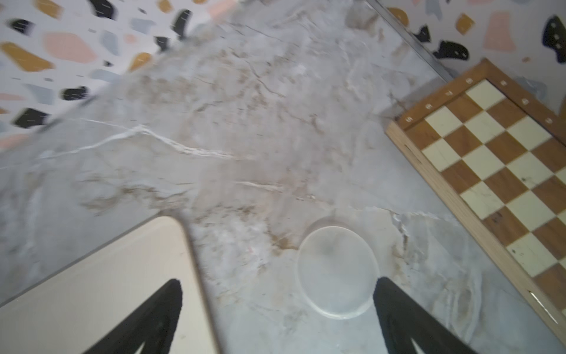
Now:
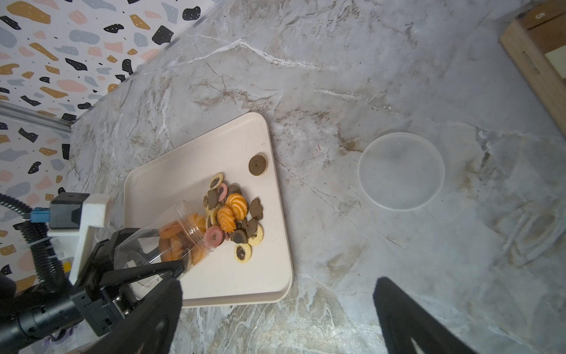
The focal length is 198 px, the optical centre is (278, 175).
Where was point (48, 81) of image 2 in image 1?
out of view
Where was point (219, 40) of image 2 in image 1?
[114, 125]
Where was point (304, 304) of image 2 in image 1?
out of view
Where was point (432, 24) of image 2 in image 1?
[332, 116]
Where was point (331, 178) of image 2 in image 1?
[270, 287]
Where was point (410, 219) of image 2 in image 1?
[359, 322]
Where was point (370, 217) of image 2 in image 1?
[320, 329]
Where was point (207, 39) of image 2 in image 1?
[98, 124]
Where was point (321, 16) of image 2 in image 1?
[231, 104]
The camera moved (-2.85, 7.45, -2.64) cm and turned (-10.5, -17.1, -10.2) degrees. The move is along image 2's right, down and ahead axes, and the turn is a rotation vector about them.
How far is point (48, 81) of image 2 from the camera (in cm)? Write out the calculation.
Match in image 1: out of view, so can't triangulate
Depth ~ 55.7 cm
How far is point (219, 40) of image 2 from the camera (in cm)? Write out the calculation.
Match in image 1: (114, 125)
Lens distortion: small, but non-square pixels can throw off triangulation
Depth ~ 41.0 cm
